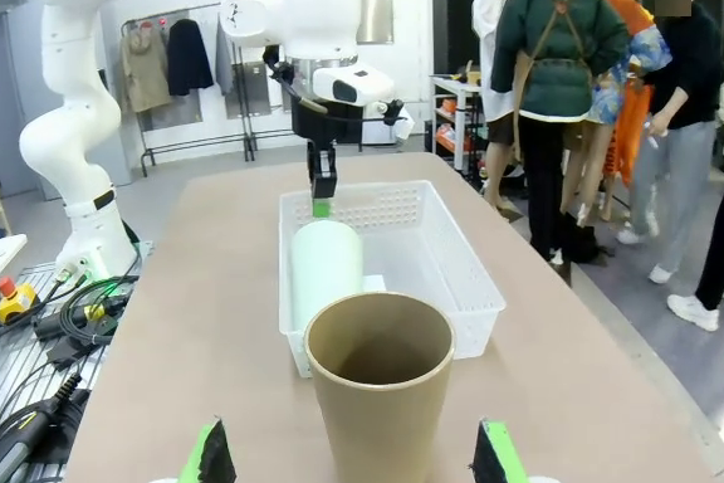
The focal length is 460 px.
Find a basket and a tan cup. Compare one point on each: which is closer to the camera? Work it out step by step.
Basket: pixel (455, 250), depth ≈ 53.4 cm
Tan cup: pixel (380, 398), depth ≈ 22.6 cm
Compare the depths: 22.6 < 53.4
Closer to the camera: tan cup
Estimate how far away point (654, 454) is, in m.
0.338
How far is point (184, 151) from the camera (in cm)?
387.5
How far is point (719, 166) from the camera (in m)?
3.538
